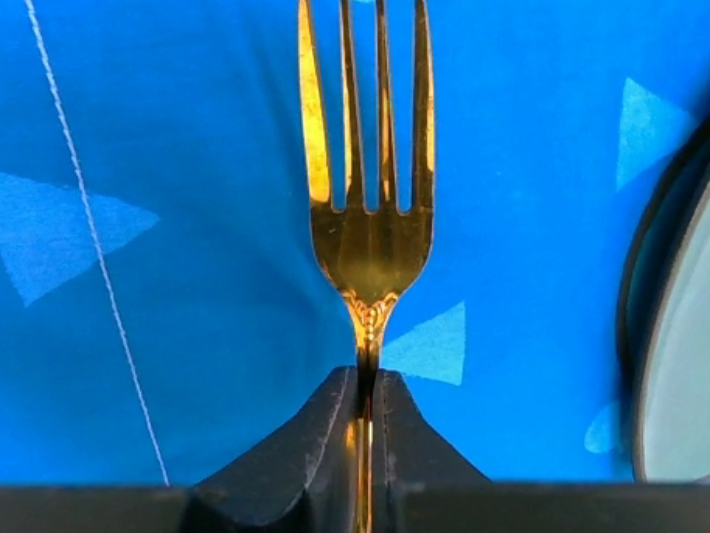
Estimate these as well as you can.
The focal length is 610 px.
Of the two, the blue cartoon-print mat located at [180, 117] and the spot at [556, 409], which one is farther back? Tell me briefly.
Looks like the spot at [556, 409].
What distance separates the gold fork located at [368, 226] from the spot at [612, 477]? (in cm) Tell me briefly.
About 18.3 cm.
How far into the scene is the gold fork located at [368, 226], counting from the camera? (in cm) Tell me briefly.
About 13.2 cm from the camera.
Distance of the spot at [580, 177] from the lens? (in cm) Tell me briefly.
I'd estimate 17.1 cm.
